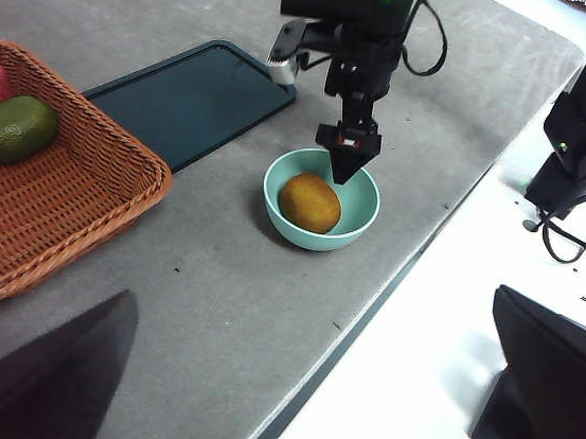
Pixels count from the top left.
the wicker basket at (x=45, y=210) L/R of the jaws - Left
the mint-green bowl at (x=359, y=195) L/R of the jaws - Right
the green fruit at (x=14, y=128) L-R distance from jaws - 287 mm to the left
the wicker basket forward offset from the jaw tips along the tool axis - 314 mm
fingertip plane to the mint-green bowl - 377 mm
